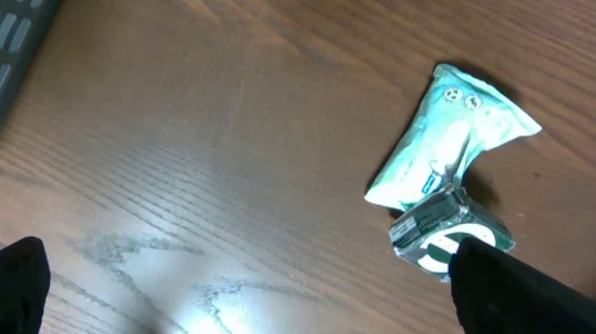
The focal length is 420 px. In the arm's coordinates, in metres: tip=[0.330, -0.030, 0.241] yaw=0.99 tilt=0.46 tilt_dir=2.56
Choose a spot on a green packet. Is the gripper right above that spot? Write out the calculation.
Green packet: at (449, 218)
Spot straight below the gripper: (243, 159)
Offset right in the image ≈ 0.144 m
Offset up in the image ≈ -0.035 m
Image right, in the arm's axes = (cos(yaw), sin(yaw)) = (cos(0.99), sin(0.99)) = (0.549, 0.836)
Image up, in the arm's axes = (-sin(yaw), cos(yaw)) = (-0.836, 0.549)
Move = offset right × image right + offset up × image up = 0.144 × (0.549, 0.836) + (-0.035) × (-0.836, 0.549) = (0.108, 0.101) m
New position = tip + move = (0.330, -0.030) + (0.108, 0.101) = (0.438, 0.071) m
Distance to move = √(0.108² + 0.101²) = 0.148 m
Lined up (within 0.02 m)? 0.148 ≥ 0.02, so no
